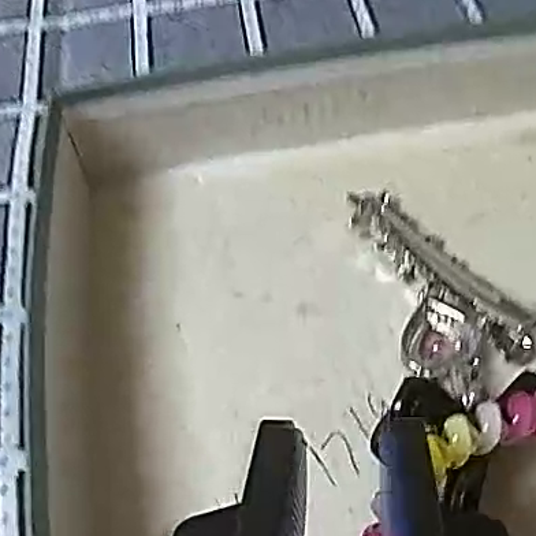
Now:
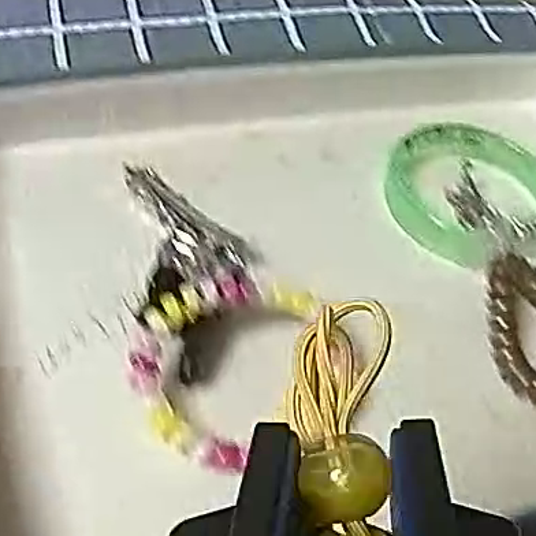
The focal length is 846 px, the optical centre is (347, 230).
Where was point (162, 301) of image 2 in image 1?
[422, 442]
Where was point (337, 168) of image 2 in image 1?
out of view
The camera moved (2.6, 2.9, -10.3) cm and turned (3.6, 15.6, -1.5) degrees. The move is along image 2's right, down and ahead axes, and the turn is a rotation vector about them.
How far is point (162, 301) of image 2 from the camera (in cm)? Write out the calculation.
Match in image 1: (422, 442)
Lens distortion: too large to triangulate
Estimated depth ≈ 25.4 cm
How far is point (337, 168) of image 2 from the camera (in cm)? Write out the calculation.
Match in image 1: out of view, so can't triangulate
Estimated depth ≈ 35.1 cm
